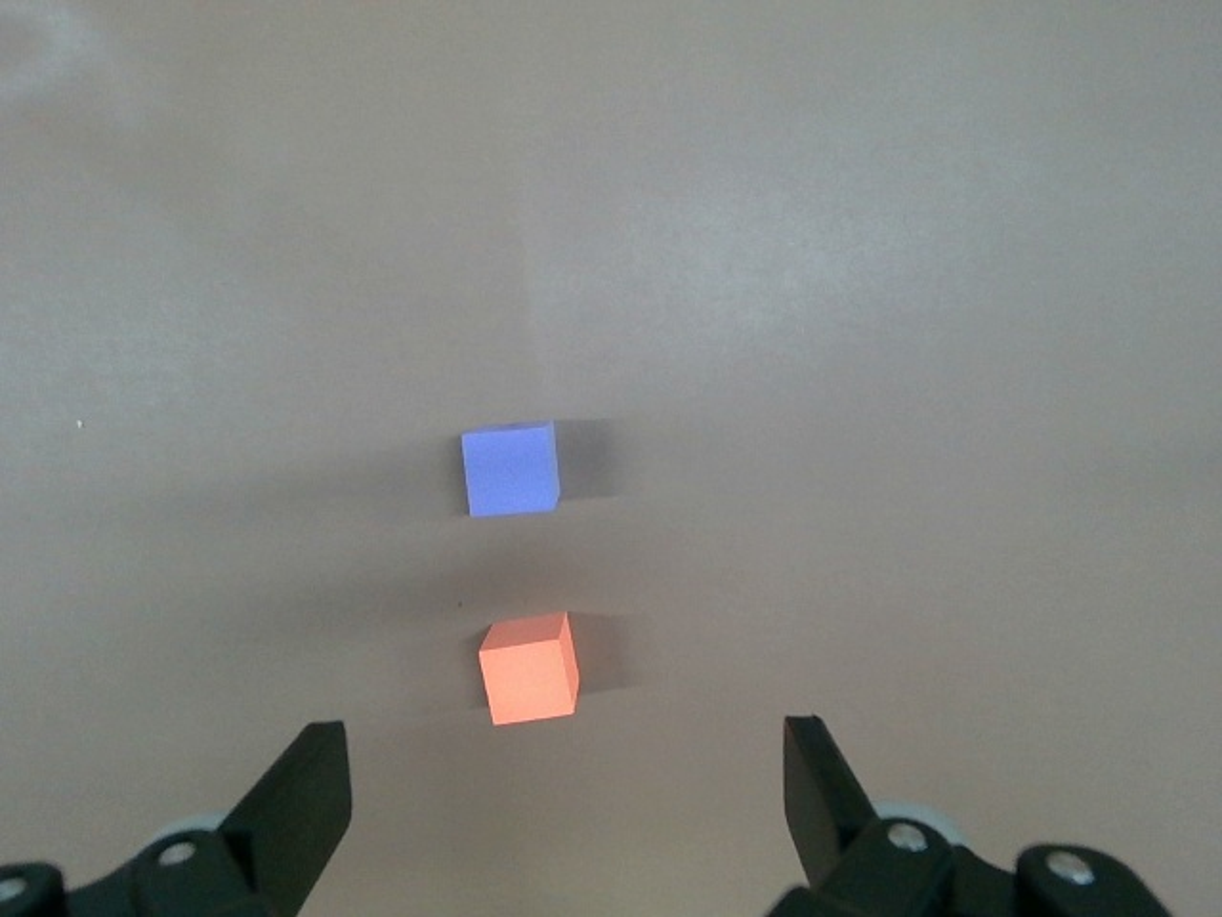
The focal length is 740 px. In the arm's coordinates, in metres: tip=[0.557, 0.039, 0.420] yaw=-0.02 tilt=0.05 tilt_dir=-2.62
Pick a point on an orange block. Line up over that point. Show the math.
Orange block: pixel (527, 660)
Going straight down, the gripper lands at: (621, 461)
Offset right in the picture: about -0.068 m
Offset up in the picture: about -0.139 m
Picture right, in the arm's axes = (cos(yaw), sin(yaw)) = (cos(-0.02), sin(-0.02)) = (1.000, -0.020)
Picture up, in the arm's axes = (-sin(yaw), cos(yaw)) = (0.020, 1.000)
Move = offset right * picture right + offset up * picture up = -0.068 * (1.000, -0.020) + (-0.139) * (0.020, 1.000) = (-0.071, -0.138) m
Target = tip + move = (0.557, 0.039) + (-0.071, -0.138) = (0.486, -0.099) m
Length of the move = sqrt((-0.071)^2 + (-0.138)^2) = 0.155 m
Lined up before the move (within 0.02 m)? 0.155 >= 0.02, so no
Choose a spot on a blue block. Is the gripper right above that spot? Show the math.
Blue block: pixel (510, 463)
Going straight down, the gripper lands at: (621, 461)
Offset right in the picture: about -0.075 m
Offset up in the picture: about 0.007 m
Picture right, in the arm's axes = (cos(yaw), sin(yaw)) = (cos(-0.02), sin(-0.02)) = (1.000, -0.020)
Picture up, in the arm's axes = (-sin(yaw), cos(yaw)) = (0.020, 1.000)
Move = offset right * picture right + offset up * picture up = -0.075 * (1.000, -0.020) + 0.007 * (0.020, 1.000) = (-0.075, 0.009) m
Target = tip + move = (0.557, 0.039) + (-0.075, 0.009) = (0.482, 0.048) m
Length of the move = sqrt((-0.075)^2 + 0.009^2) = 0.076 m
Lined up (within 0.02 m)? 0.076 >= 0.02, so no
